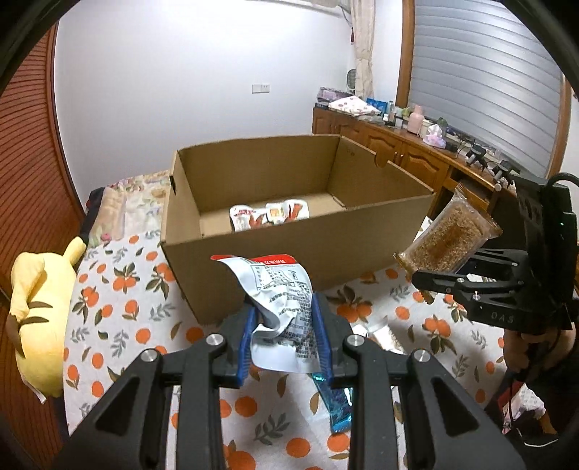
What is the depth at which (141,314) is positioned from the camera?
0.216 metres

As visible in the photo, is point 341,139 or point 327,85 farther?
point 327,85

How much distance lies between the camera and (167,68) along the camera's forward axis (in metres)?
1.189

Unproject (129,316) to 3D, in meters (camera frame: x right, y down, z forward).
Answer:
(-0.195, 0.094, 0.211)

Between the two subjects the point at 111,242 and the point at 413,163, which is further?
the point at 413,163

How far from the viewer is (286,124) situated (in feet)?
6.679

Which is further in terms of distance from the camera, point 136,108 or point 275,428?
point 136,108

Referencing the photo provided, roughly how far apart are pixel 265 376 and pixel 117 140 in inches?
82.28

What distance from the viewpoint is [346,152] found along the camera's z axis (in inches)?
15.04

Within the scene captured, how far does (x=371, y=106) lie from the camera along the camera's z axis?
1.605 m

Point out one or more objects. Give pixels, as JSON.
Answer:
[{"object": "open cardboard box", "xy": [290, 250]}, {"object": "yellow plush toy", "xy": [36, 315]}]

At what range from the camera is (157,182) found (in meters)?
1.049

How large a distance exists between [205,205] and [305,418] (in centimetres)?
35.2

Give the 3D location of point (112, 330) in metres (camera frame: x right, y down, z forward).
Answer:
(-0.213, 0.110, 0.190)

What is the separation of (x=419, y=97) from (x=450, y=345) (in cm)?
201.3

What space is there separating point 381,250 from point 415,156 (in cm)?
132.8

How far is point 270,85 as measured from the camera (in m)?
1.703

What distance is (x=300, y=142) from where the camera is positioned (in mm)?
372
